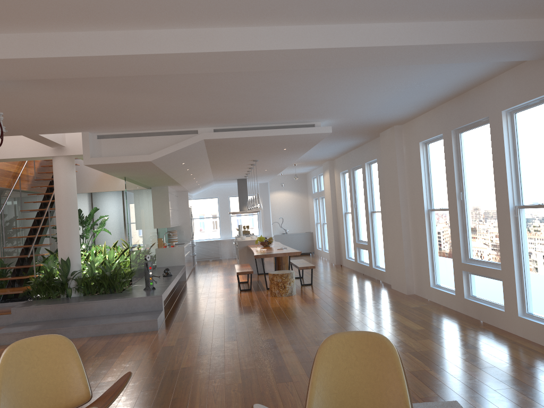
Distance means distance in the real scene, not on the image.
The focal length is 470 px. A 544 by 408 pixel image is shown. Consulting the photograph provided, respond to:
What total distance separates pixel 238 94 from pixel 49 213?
5265 mm

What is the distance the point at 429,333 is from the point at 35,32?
467 centimetres

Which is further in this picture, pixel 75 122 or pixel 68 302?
pixel 68 302

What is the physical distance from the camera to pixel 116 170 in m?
7.24

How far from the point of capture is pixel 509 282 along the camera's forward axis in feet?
16.3

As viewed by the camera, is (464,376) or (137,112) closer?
(464,376)

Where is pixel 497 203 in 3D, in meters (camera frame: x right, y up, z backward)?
(2.43, 0.00, -5.08)

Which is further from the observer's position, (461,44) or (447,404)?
(461,44)

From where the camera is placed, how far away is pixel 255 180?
14808 millimetres

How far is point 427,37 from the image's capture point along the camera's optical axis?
3.55 m

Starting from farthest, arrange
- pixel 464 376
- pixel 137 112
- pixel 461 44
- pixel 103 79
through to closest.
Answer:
pixel 137 112, pixel 103 79, pixel 464 376, pixel 461 44

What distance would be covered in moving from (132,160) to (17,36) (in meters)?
3.18

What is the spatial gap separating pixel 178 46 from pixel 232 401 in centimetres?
270

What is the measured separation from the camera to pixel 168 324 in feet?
21.6

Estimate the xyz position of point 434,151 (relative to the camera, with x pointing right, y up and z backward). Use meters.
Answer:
(2.32, 0.76, -6.74)

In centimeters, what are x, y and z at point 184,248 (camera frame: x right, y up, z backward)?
(-208, -106, -1123)

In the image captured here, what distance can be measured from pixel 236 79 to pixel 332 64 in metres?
0.98

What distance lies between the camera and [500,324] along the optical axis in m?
5.18

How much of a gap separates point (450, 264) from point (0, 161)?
275 inches

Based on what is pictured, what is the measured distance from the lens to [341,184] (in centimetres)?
1163

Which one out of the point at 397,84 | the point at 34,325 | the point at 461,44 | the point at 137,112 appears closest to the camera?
the point at 461,44

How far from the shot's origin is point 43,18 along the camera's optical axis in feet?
9.98

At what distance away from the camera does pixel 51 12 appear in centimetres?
296
